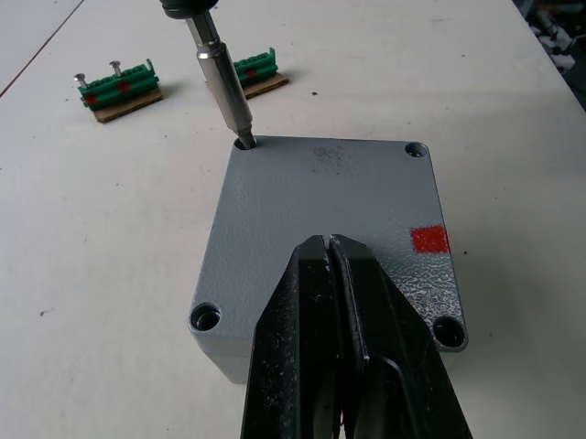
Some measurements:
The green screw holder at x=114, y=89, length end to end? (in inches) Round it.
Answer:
2 inches
